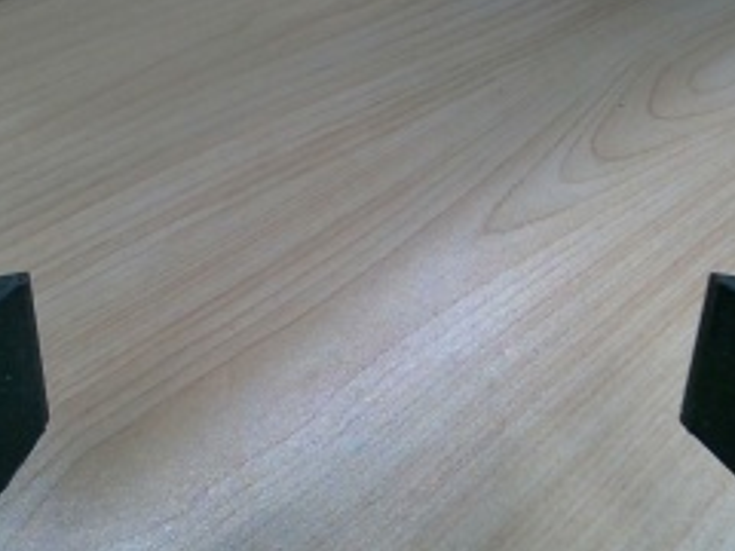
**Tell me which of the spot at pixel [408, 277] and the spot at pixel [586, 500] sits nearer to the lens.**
The spot at pixel [586, 500].

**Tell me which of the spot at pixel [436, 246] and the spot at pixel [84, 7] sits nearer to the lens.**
The spot at pixel [436, 246].

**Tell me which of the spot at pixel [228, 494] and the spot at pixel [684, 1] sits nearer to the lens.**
The spot at pixel [228, 494].

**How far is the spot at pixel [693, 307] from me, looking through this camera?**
It's 6.7 in away.

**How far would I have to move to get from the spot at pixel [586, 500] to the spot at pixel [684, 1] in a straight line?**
9.2 in

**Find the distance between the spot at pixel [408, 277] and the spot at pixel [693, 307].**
Straight line: 2.7 in.

